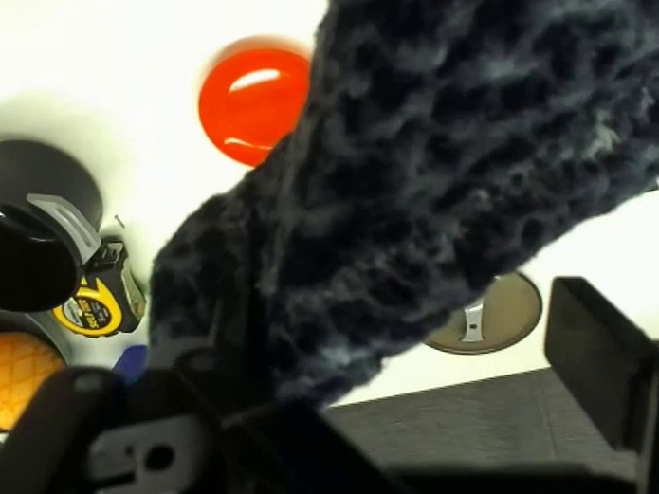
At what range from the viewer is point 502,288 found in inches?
23.35

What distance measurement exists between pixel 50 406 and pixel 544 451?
3.255ft

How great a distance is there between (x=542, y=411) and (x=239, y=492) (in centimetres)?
99.8

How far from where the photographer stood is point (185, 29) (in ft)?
1.446

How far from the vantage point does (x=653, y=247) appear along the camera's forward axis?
0.556m

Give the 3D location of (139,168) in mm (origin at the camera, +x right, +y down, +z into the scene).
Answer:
(-145, -60, 520)

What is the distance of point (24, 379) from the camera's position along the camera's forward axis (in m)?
0.599

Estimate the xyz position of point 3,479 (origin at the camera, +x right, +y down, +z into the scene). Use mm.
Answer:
(-43, 31, 90)

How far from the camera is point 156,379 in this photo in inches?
4.78

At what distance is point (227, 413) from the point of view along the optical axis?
0.101 meters

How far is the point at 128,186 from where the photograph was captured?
0.533 metres

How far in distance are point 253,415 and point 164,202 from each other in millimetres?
465

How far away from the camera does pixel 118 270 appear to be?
1.810 ft

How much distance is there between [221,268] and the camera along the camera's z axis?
147 millimetres

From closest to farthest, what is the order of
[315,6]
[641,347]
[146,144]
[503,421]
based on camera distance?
[641,347] < [315,6] < [146,144] < [503,421]

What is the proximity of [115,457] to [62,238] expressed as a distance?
38.5cm

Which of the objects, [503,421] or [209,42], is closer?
[209,42]

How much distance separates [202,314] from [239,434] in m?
0.054

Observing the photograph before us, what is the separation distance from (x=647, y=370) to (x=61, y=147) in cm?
47.1

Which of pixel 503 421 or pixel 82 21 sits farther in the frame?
pixel 503 421

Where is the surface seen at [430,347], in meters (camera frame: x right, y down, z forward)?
(0.092, 0.092, 0.655)

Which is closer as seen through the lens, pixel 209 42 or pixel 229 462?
pixel 229 462

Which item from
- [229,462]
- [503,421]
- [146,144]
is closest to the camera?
[229,462]
